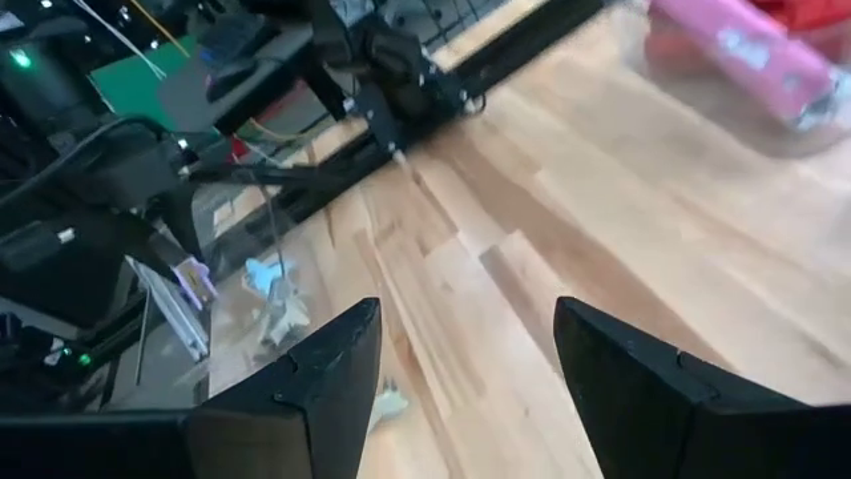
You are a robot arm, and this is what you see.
Input: To get the tool pointing straight at the pink stapler, which way do I go and by how much in inches?
Output: Right 8.6 inches / up 2.6 inches
Input: Does the TCP fall short of the pink stapler after 4 inches along its heading?
Output: Yes
